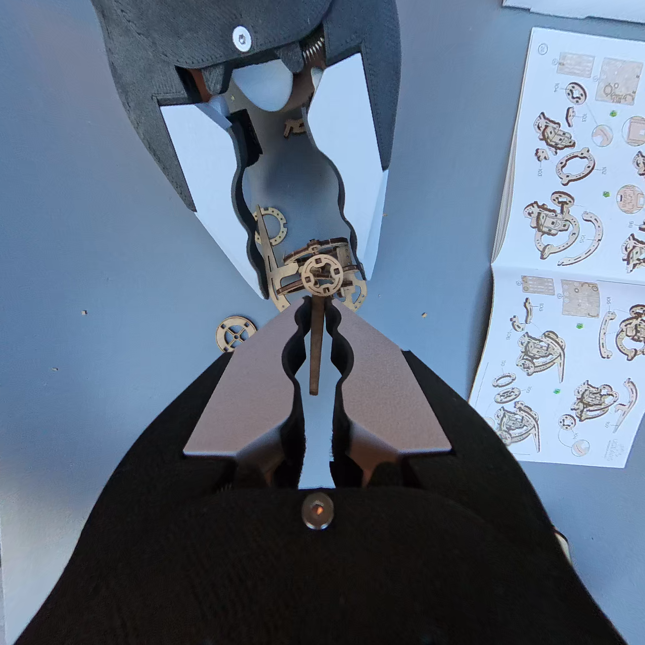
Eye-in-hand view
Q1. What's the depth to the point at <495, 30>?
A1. 178 mm.

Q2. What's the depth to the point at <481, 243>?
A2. 196 mm.

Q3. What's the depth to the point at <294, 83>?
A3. 126 mm.

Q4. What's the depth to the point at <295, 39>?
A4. 89 mm.

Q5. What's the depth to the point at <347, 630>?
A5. 38 mm.

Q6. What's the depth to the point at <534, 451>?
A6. 218 mm.

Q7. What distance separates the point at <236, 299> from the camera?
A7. 195 mm.

